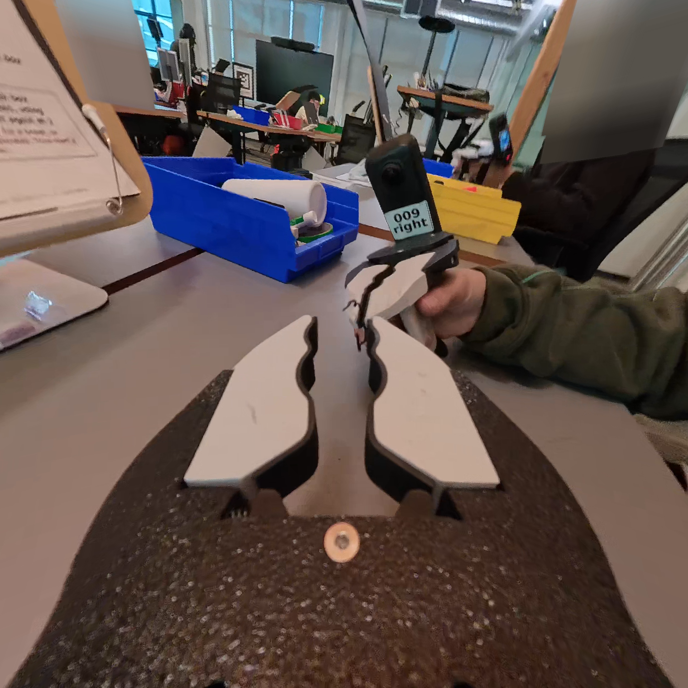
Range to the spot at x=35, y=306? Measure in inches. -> 11 in
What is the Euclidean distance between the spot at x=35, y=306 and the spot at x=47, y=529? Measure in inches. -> 9 in
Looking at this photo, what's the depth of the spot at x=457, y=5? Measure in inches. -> 193 in
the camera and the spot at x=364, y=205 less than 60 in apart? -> Yes
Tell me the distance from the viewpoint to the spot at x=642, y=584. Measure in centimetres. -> 18 cm
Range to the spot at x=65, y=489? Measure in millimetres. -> 169 mm
